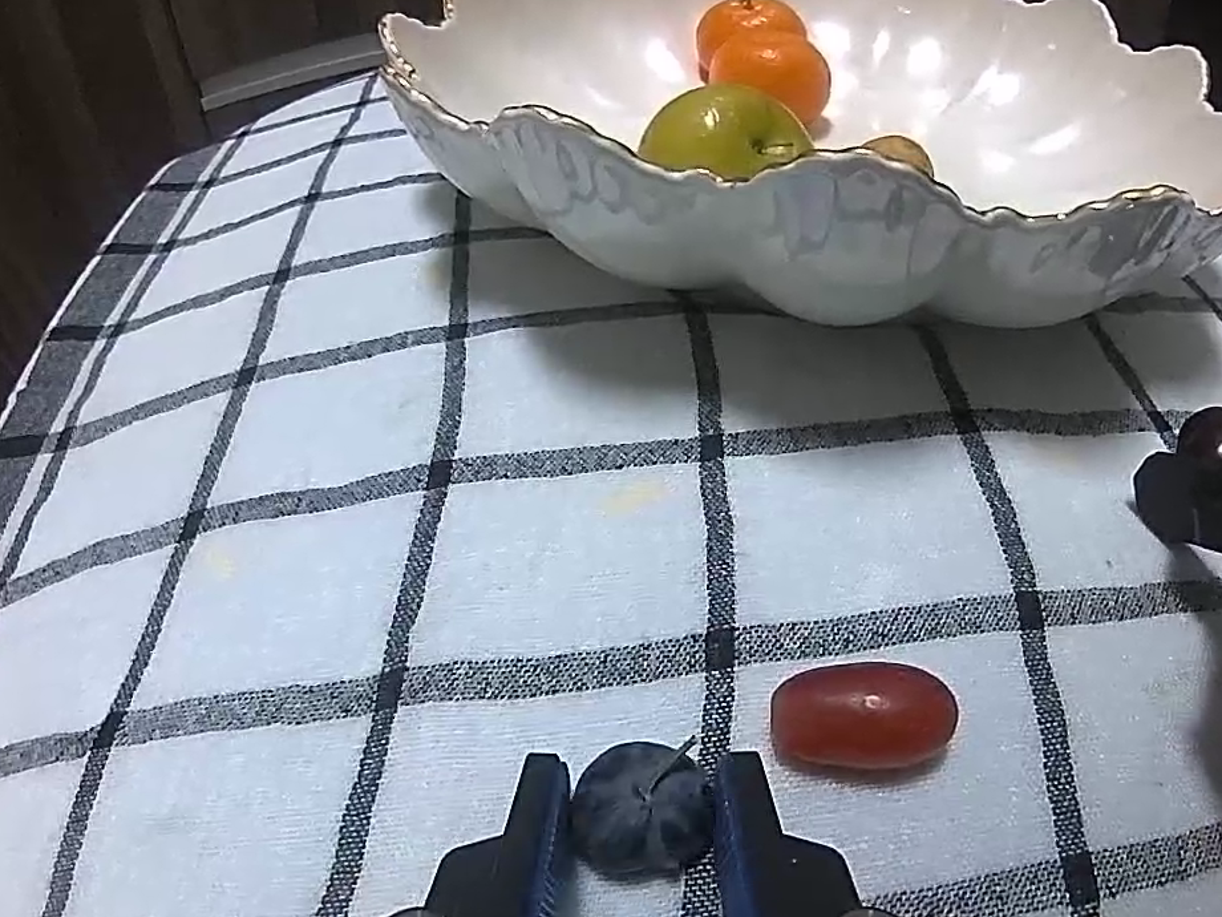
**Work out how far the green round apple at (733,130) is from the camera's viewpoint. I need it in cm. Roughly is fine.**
18cm

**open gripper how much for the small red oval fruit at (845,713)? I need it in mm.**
17mm

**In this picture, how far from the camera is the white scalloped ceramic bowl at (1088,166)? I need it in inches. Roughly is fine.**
9in

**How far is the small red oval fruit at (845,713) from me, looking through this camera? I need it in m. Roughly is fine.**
0.12m

